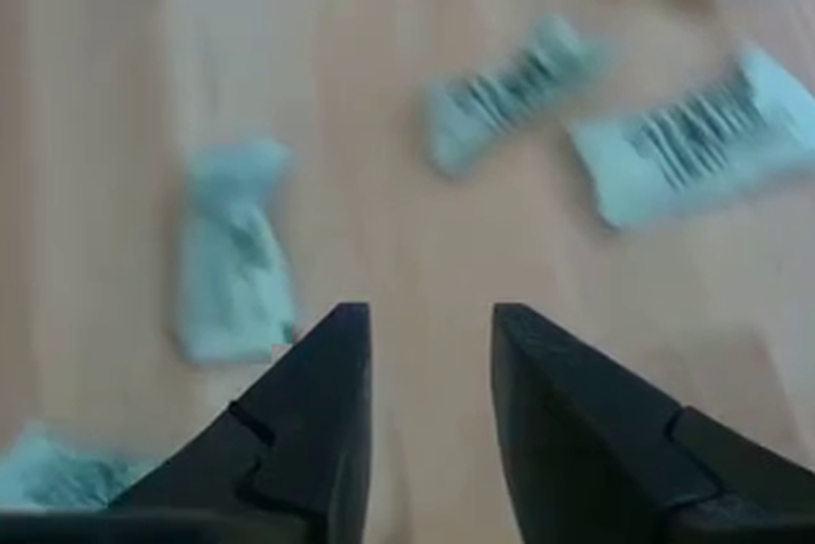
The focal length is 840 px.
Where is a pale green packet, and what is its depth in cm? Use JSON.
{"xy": [677, 157], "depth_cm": 20.4}
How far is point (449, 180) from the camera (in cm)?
21.7
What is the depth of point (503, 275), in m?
0.206
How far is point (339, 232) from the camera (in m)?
0.218
